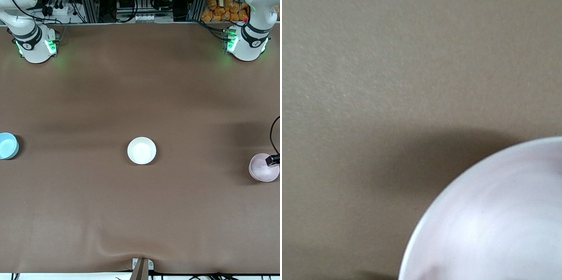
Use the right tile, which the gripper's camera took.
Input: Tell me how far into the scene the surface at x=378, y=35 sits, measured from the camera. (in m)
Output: ~0.183 metres.
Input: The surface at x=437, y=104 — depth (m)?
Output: ~0.183 metres.
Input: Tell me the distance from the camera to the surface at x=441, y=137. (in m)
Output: ~0.183 metres.
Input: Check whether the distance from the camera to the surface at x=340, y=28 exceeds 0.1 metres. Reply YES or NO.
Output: YES.
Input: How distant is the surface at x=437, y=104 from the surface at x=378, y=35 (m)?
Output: ~0.041 metres.
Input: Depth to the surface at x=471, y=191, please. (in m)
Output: ~0.171 metres.
